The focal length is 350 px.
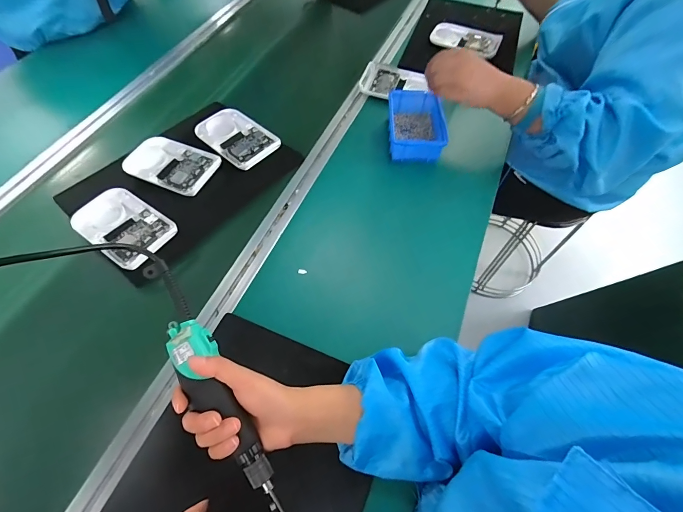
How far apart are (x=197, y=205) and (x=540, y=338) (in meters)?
0.52

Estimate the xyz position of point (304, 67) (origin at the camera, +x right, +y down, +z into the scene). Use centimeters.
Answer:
(-8.6, -43.5, 79.8)

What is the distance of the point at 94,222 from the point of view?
54.0 centimetres

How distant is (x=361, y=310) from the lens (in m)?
0.55

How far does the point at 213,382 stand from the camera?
1.081 ft

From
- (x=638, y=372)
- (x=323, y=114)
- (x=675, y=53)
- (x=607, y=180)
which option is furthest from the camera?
(x=323, y=114)

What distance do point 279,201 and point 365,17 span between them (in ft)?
2.17

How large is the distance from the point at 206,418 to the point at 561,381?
11.79 inches

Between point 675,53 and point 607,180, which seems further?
point 607,180

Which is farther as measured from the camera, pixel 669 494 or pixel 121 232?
pixel 121 232

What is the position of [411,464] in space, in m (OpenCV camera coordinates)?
(0.072, 0.214, 0.355)

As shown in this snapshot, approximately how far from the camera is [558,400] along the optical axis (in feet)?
0.77

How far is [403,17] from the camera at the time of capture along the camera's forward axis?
0.89 meters

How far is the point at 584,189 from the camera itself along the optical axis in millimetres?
586

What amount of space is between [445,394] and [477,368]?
0.04 meters

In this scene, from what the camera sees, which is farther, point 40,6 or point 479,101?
point 40,6

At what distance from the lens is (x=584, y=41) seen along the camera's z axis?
0.60 metres

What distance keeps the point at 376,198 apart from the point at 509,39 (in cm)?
52.5

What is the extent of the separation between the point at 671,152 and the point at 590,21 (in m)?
0.27

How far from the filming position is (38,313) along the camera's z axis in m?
0.49

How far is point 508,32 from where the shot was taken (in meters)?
0.80

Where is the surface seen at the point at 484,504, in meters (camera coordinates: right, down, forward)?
(0.101, 0.176, 0.244)

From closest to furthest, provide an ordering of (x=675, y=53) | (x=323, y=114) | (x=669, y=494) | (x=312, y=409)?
(x=669, y=494) → (x=312, y=409) → (x=675, y=53) → (x=323, y=114)
